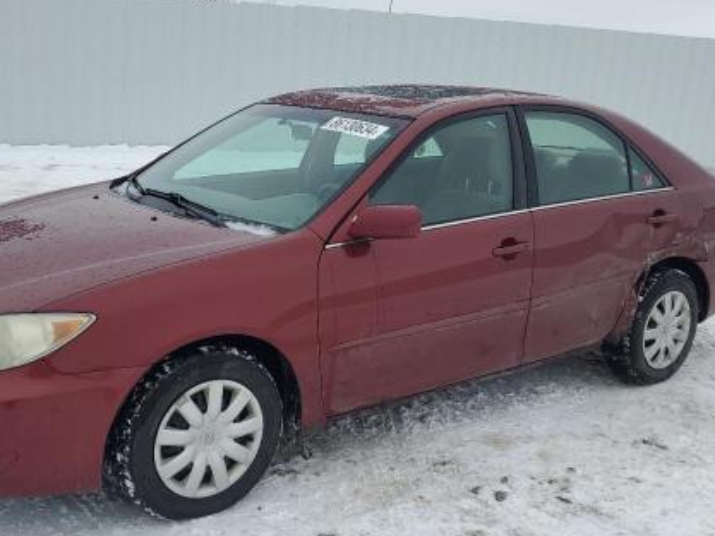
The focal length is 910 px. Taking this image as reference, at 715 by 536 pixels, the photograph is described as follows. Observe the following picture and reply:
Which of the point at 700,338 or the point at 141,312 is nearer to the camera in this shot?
the point at 141,312

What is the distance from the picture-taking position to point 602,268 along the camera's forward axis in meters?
4.45

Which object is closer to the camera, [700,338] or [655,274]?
[655,274]

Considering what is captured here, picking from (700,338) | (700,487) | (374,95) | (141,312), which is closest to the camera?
(141,312)

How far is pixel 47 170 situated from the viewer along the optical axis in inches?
454

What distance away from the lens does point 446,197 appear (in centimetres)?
392

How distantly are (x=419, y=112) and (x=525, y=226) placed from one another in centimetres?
69

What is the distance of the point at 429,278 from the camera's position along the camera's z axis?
3.73 m

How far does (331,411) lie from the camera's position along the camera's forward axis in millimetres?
3572

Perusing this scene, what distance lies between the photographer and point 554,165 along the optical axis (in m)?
4.36

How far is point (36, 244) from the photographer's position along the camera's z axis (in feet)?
11.3

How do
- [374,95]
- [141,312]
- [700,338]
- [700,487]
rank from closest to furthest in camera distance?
[141,312]
[700,487]
[374,95]
[700,338]

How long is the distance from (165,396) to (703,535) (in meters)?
2.04

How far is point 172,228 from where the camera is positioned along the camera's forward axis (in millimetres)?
3539

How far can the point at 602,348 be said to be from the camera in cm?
479

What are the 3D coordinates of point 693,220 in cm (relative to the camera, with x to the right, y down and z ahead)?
(174, -24, 489)

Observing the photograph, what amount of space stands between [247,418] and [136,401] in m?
0.45

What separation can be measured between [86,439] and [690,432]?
2858mm

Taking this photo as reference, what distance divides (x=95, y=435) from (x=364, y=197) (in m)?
1.40

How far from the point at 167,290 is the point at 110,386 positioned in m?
0.37

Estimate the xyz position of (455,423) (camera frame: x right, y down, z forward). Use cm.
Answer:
(46, 73, 428)

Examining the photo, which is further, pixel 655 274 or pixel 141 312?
pixel 655 274

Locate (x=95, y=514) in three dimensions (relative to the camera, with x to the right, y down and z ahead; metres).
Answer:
(-0.96, 0.91, 3.25)
